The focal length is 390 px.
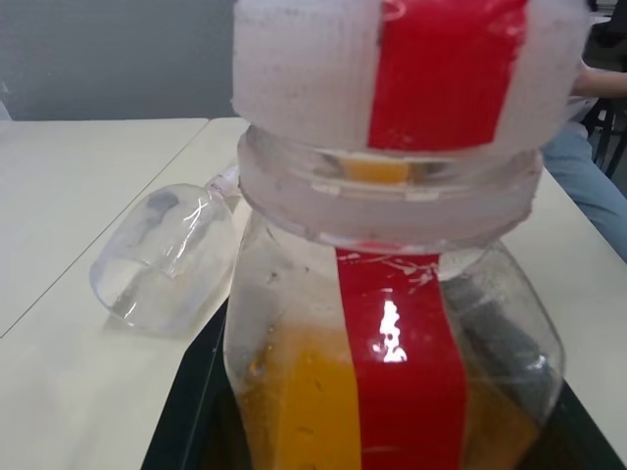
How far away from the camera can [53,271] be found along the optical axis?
281 millimetres

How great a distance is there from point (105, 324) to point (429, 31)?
233 millimetres

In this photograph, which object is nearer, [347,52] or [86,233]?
[347,52]

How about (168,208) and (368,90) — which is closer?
(368,90)

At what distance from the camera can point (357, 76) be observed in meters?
0.07

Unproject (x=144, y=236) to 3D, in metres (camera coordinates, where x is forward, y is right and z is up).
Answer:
(0.209, -0.091, 0.001)

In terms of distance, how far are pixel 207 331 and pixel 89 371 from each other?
0.588 ft

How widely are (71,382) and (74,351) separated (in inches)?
0.88

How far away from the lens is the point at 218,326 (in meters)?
0.07

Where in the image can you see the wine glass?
[166, 258]

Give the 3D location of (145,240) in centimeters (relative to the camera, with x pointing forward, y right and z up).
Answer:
(20.8, -9.0, -0.1)

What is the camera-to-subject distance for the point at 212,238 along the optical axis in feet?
0.81

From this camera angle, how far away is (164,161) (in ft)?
1.46

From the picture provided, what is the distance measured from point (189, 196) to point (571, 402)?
0.23 m

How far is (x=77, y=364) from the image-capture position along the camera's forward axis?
21.1cm

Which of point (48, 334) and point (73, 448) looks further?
point (48, 334)

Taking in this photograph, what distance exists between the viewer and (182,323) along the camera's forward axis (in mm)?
230

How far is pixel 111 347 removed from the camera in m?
0.22
